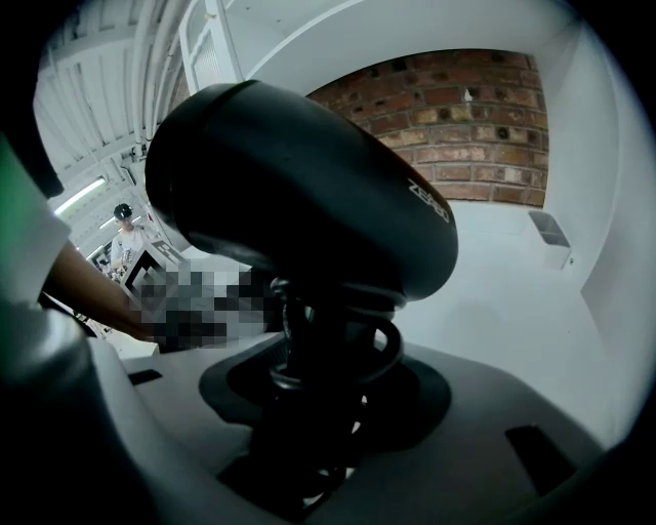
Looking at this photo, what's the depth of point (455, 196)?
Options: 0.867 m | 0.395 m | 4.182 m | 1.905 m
0.395 m
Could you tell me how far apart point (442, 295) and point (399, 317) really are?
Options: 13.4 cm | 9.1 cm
9.1 cm
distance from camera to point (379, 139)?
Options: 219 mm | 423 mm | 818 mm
423 mm
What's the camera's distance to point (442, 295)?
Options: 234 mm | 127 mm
234 mm
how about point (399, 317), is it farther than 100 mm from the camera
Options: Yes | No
Yes
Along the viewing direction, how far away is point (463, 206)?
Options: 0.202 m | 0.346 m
0.346 m
